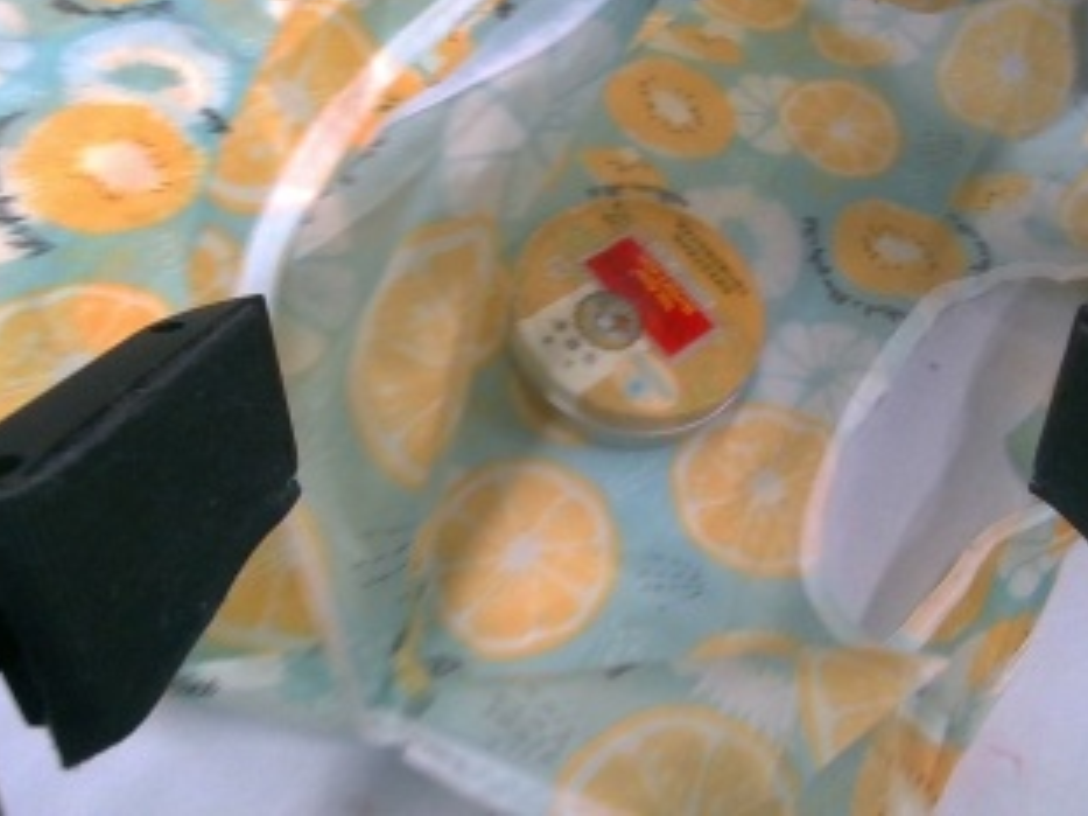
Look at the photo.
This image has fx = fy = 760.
- How wide should I open the fingers to get around the round herbal candy tin @ (634, 341), in inches? Number only.
= 2.7
- Estimate the camera's range to the round herbal candy tin @ (634, 341). (Unit: inches) Number only.
= 7.9
- Q: distance between the red label @ (624, 264) and the round herbal candy tin @ (634, 341), in inches? Number only.
= 1.0
- How far from the camera would you say the red label @ (624, 264) is, in inches? Number only.
= 8.3
